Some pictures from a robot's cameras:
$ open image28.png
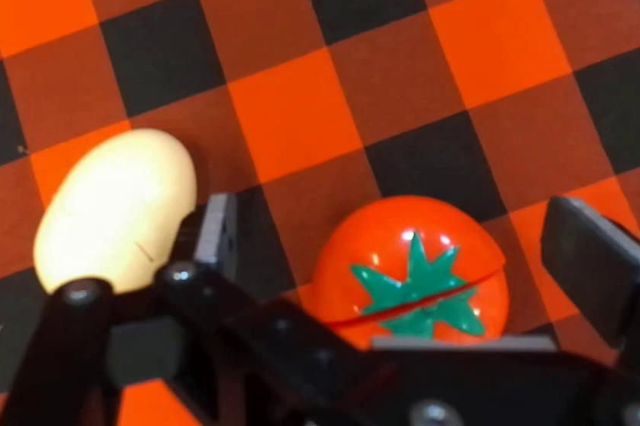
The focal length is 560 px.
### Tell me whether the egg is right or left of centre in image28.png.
left

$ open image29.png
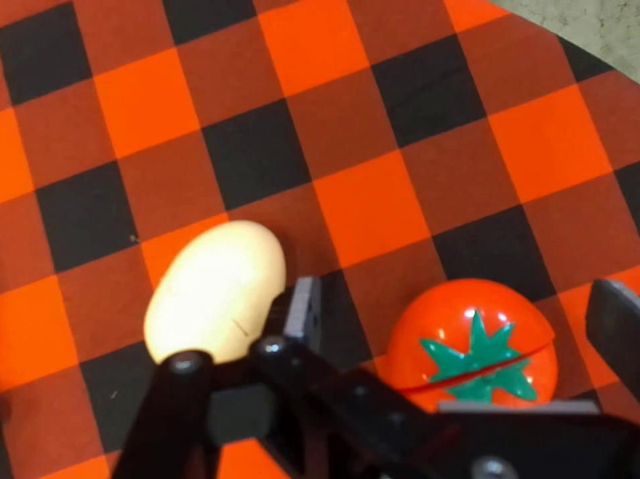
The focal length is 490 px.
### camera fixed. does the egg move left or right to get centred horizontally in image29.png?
right

